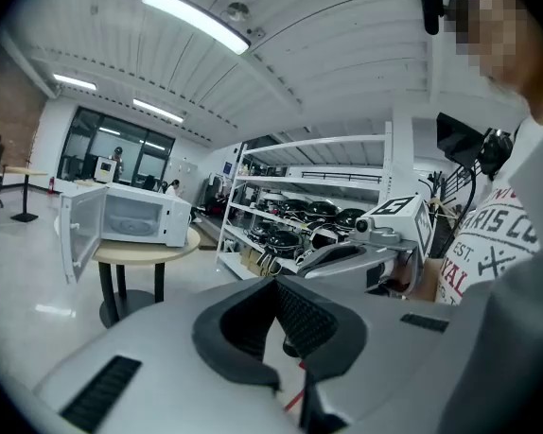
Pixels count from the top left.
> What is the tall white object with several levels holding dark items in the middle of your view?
A shelving unit
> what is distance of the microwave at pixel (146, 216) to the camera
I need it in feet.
2.1 feet
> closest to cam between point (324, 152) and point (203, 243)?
Point (324, 152)
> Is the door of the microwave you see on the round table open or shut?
Open
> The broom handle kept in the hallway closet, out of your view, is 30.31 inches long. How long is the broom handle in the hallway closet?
The broom handle is 30.31 inches long.
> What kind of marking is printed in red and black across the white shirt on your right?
Lettering
